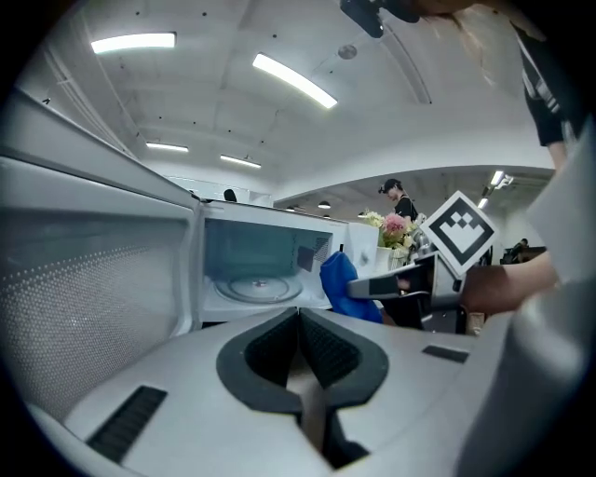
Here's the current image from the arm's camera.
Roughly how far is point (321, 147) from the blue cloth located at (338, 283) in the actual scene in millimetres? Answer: 4023 millimetres
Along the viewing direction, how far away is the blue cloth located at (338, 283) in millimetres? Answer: 203 millimetres
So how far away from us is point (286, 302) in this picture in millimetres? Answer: 323 millimetres
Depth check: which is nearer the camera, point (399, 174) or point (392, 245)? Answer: point (392, 245)
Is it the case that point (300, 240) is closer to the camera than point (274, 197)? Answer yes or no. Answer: yes
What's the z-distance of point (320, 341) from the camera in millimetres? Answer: 77 millimetres
